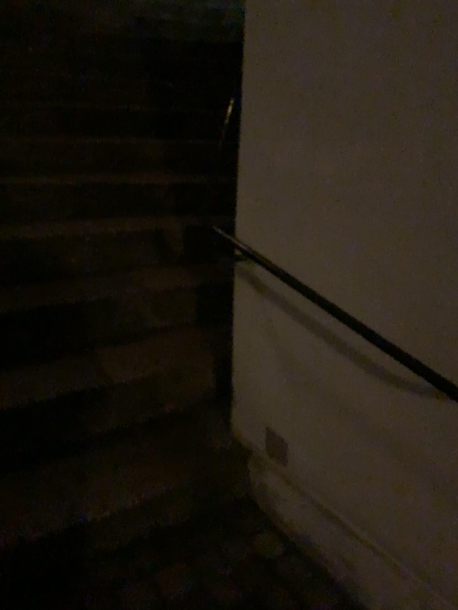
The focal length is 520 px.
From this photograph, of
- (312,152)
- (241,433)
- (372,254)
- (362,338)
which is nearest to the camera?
(362,338)

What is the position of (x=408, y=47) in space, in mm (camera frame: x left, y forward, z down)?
(-346, 989, -498)

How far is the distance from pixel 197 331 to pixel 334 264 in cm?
99

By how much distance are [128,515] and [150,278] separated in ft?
3.35

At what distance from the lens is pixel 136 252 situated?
7.59 ft

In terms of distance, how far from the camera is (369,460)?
127 cm

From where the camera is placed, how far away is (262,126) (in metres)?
1.37

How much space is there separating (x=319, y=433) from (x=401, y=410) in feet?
0.97

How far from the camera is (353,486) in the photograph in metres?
1.33

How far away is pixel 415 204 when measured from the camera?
104 centimetres

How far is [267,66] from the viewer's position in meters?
1.31

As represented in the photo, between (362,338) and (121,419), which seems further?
(121,419)

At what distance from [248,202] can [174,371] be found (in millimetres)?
720

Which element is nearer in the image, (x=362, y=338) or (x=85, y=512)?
(x=362, y=338)

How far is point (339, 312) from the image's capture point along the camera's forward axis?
1.09 m

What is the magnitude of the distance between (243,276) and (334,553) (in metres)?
0.81

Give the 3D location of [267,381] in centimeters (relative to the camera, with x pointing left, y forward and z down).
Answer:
(-11, 154, 23)

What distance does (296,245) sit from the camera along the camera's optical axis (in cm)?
135

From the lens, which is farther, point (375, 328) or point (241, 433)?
point (241, 433)

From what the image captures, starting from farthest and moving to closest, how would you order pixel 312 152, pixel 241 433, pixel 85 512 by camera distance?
pixel 241 433 → pixel 85 512 → pixel 312 152

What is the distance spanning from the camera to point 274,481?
1.57m

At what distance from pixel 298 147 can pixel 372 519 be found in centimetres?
94

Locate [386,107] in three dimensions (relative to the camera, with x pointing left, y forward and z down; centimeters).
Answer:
(-32, 105, -41)
